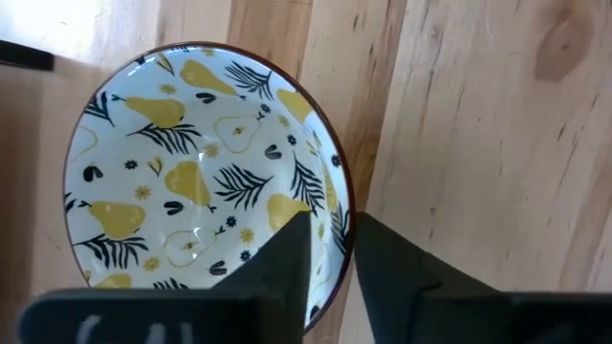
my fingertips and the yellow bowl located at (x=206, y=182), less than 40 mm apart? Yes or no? no
